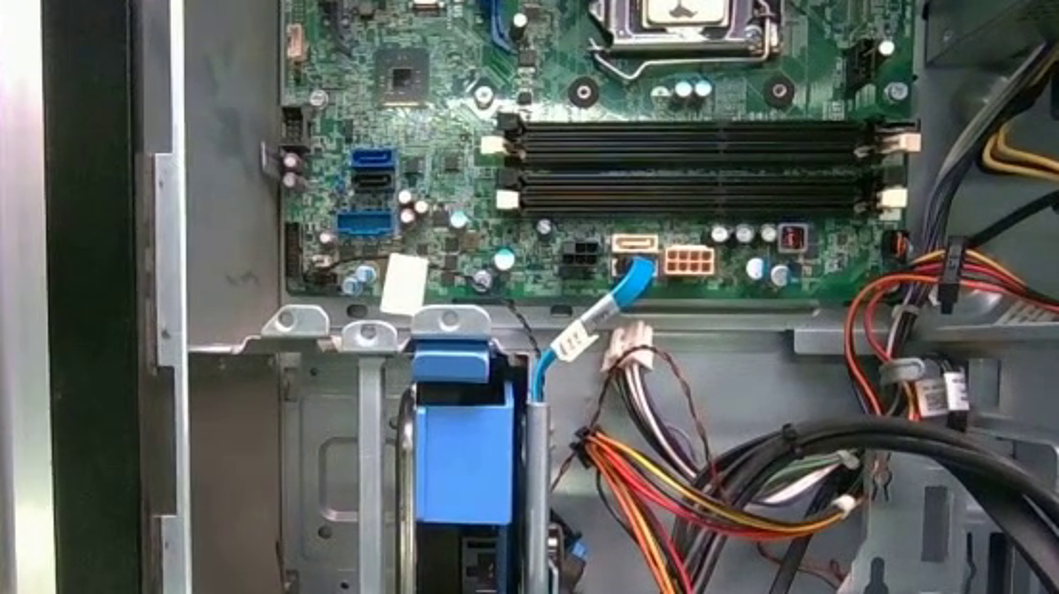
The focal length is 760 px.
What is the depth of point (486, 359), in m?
0.16
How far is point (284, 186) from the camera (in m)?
0.31
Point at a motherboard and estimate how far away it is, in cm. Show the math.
Pixel: (528, 106)
Edge pixels: (282, 113), (912, 113)
Apparent size = 912 - 282 = 630 px
True size ~ 24.6 cm
Distance = focal length * true size / apparent size = 760 * 24.6 / 630 = 29.7 cm
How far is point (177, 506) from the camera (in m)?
0.16
